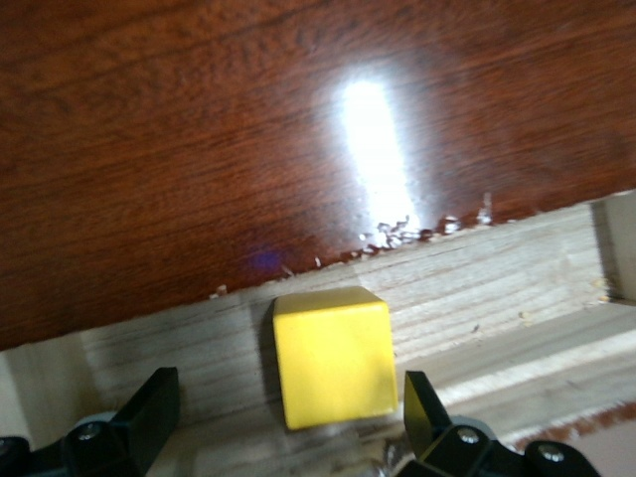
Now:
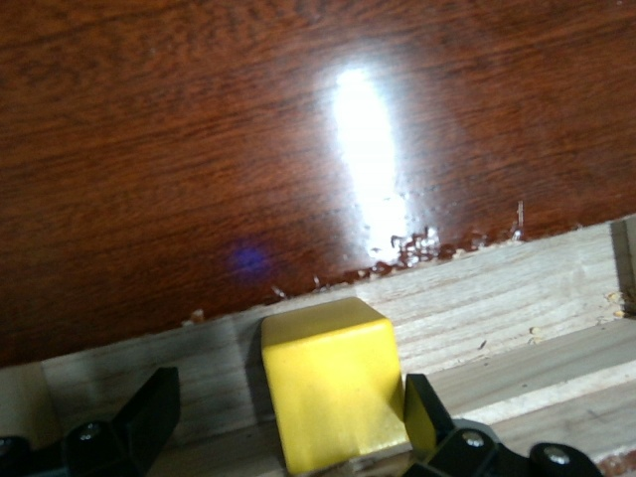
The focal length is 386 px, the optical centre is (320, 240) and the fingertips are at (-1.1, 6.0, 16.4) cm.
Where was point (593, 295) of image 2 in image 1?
[579, 282]
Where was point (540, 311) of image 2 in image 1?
[528, 297]
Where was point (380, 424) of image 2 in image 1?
[375, 393]
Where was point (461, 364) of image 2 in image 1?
[456, 346]
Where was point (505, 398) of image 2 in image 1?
[493, 372]
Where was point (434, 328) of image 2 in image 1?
[431, 313]
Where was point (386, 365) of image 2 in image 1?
[383, 341]
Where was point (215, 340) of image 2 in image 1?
[233, 325]
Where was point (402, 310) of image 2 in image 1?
[401, 297]
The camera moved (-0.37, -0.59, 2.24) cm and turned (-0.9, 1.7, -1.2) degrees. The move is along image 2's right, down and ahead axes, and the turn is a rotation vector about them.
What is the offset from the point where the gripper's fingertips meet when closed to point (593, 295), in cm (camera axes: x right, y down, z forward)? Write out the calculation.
Match in image 1: (579, 282)
Lens distortion: small
Corrected for the turn = (579, 282) rotated by (0.9, -1.7, 1.2) degrees = (561, 280)
Disparity in x = 561 - 593 = -32 px
Pixels from centre = 561 - 320 = 241 px
Depth = (focal length × move right - pixels from centre × move ahead) / disparity = (386 × (-0.37) - 241 × 2.24) / (-32) = (-142.82 - 539.84) / (-32) = -682.66 / (-32) = 21.3 cm
Right of the camera ≈ 15.3 cm
Down from the camera ≈ 3.1 cm
From the fingertips = (right, down, depth) - fingertips = (15.3, 3.1, 21.3) - (-1.1, 6.0, 16.4) = (16.4, -2.9, 4.9) cm
If I closed now, would that point be between the fingertips? no
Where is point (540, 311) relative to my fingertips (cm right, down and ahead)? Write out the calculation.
Match in image 1: (528, 297)
Lens distortion: small
Corrected for the turn = (528, 297) rotated by (0.9, -1.7, 1.2) degrees = (512, 294)
Disparity in x = 512 - 540 = -28 px
Pixels from centre = 512 - 320 = 192 px
Depth = (focal length × move right - pixels from centre × move ahead) / disparity = (386 × (-0.37) - 192 × 2.24) / (-28) = (-142.82 - 430.08) / (-28) = -572.9 / (-28) = 20.5 cm
Right of the camera = (x - centre x) × depth / focal length = (540 - 320) × 20.5 / 386 = 11.7 cm
Down from the camera = (y - centre y) × depth / focal length = (311 - 240) × 20.5 / 386 = 3.8 cm
From the fingertips = (right, down, depth) - fingertips = (11.7, 3.8, 20.5) - (-1.1, 6.0, 16.4) = (12.8, -2.2, 4.1) cm
If I closed now, would that point be between the fingertips? no
